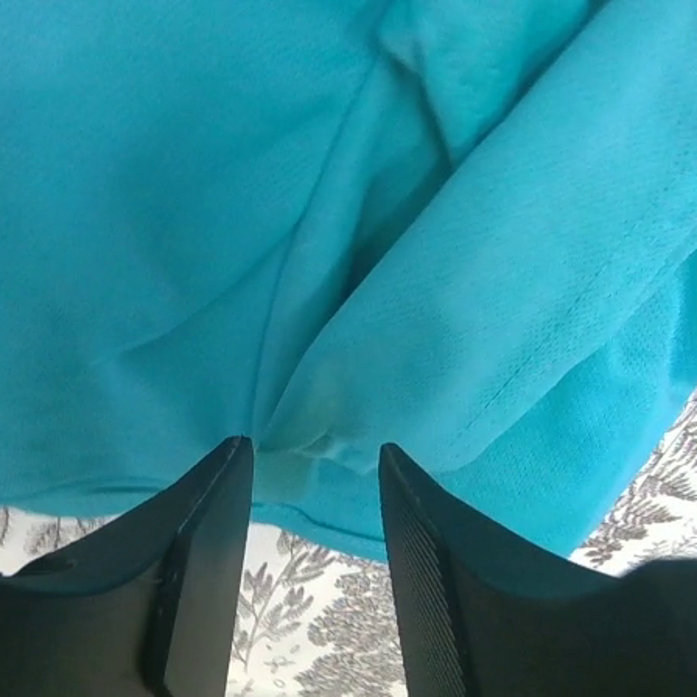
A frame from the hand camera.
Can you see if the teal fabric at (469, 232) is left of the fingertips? nope
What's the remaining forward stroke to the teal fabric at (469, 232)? 26 millimeters ahead.
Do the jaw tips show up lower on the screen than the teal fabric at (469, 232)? Yep.
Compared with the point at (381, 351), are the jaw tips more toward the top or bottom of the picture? The jaw tips are nearer the bottom of the picture than the point at (381, 351).
